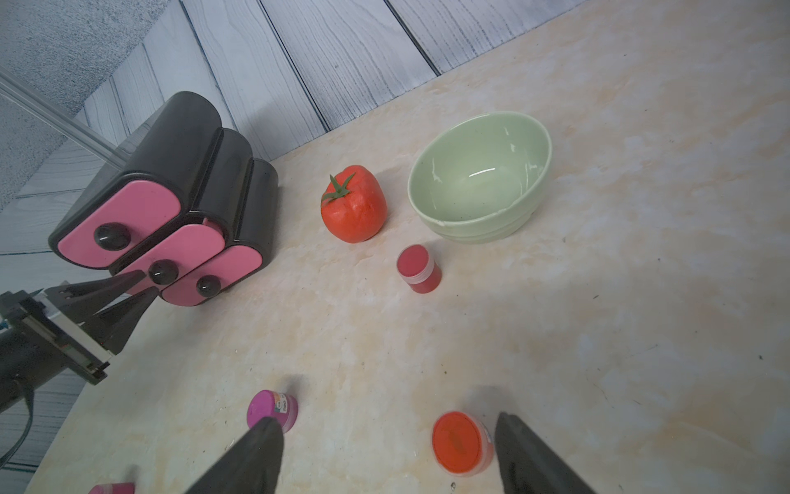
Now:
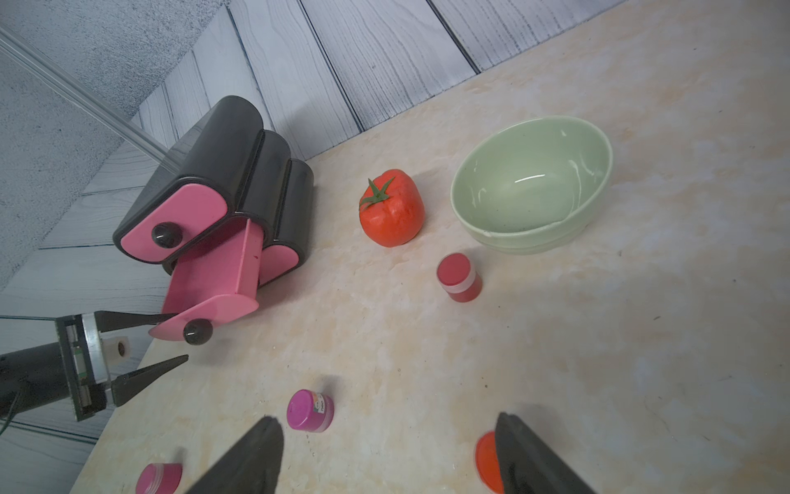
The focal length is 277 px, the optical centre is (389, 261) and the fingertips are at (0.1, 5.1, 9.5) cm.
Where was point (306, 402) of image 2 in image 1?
[267, 403]
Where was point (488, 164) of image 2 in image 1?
[444, 158]
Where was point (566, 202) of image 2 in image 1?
[514, 193]
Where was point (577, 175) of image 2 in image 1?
[524, 168]
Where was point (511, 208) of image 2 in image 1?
[467, 201]
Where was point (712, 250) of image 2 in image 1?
[641, 233]
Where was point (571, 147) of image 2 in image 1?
[517, 141]
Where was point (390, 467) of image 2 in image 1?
[354, 461]
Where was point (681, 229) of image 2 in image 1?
[615, 216]
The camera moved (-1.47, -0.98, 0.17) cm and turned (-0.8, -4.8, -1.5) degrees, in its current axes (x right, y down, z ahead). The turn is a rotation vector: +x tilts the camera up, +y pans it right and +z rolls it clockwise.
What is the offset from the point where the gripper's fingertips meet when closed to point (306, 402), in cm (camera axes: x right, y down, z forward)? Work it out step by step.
In image 1: (267, 403)
Lens distortion: small
Corrected for the turn = (267, 403) rotated by (0.8, 4.8, 1.5) degrees = (291, 391)
Disparity in x = 291 - 306 = -15 px
Pixels from centre = 291 - 389 = -98 px
Depth = (focal length · move right - pixels from centre · move ahead) / disparity = (277 · (-1.47) - (-98) · 0.17) / (-15) = (-407.19 - (-16.66)) / (-15) = -390.53 / (-15) = 26.0 cm
Right of the camera ≈ -7.8 cm
Down from the camera ≈ 12.3 cm
From the fingertips = (right, down, depth) - fingertips = (-7.8, 12.3, 26.0) - (0.1, 5.1, 9.5) = (-7.9, 7.2, 16.5) cm
Is that point where the fingertips would close? no
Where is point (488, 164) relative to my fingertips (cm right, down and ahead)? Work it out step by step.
In image 1: (444, 158)
Lens distortion: small
Corrected for the turn = (444, 158) rotated by (0.8, 4.8, 1.5) degrees = (472, 153)
Disparity in x = 472 - 488 = -16 px
Pixels from centre = 472 - 389 = 83 px
Depth = (focal length · move right - pixels from centre · move ahead) / disparity = (277 · (-1.47) - 83 · 0.17) / (-16) = (-407.19 - 14.11) / (-16) = -421.3 / (-16) = 26.3 cm
Right of the camera ≈ 9.4 cm
Down from the camera ≈ -8.7 cm
From the fingertips = (right, down, depth) - fingertips = (9.4, -8.7, 26.3) - (0.1, 5.1, 9.5) = (9.3, -13.8, 16.8) cm
Is that point where the fingertips would close? no
